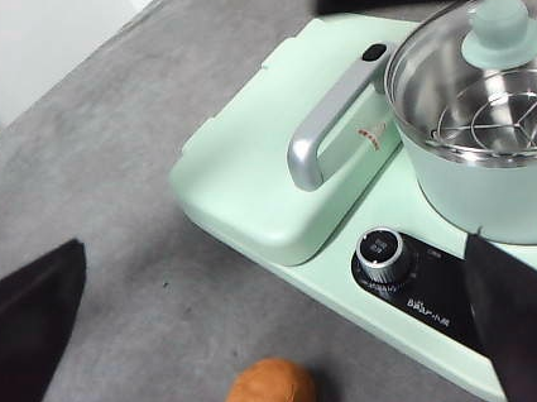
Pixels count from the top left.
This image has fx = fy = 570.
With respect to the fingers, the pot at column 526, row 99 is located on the right.
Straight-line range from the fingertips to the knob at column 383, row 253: 28.0 cm.
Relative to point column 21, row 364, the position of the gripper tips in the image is higher.
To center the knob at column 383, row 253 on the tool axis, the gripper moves 7.4 cm right and 15.2 cm down.
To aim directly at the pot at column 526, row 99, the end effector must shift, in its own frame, down.
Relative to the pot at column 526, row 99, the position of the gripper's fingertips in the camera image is lower.
